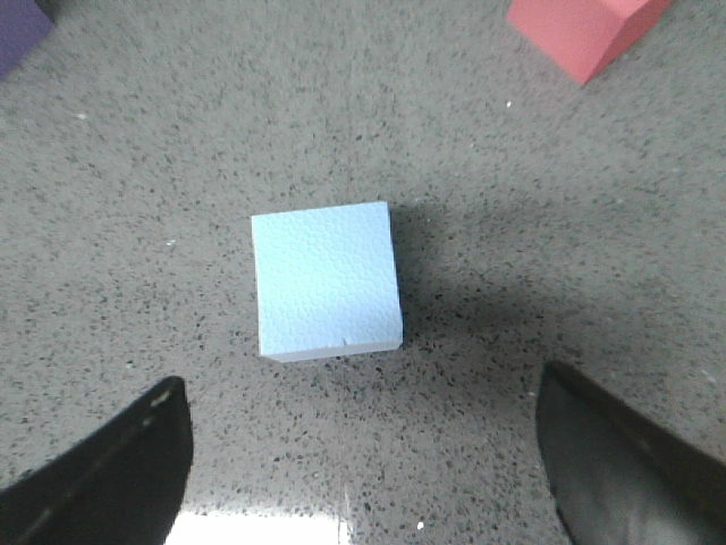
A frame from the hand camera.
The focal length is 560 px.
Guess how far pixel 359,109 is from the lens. 31.9 centimetres.
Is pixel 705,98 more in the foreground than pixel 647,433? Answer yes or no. No.
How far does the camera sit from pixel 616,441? 8.5 centimetres.
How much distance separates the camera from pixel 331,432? 27.8 centimetres.
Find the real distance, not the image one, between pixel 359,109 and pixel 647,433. 26.3 centimetres.
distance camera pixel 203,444 27.8 centimetres.
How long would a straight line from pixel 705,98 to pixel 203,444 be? 32.9 centimetres.
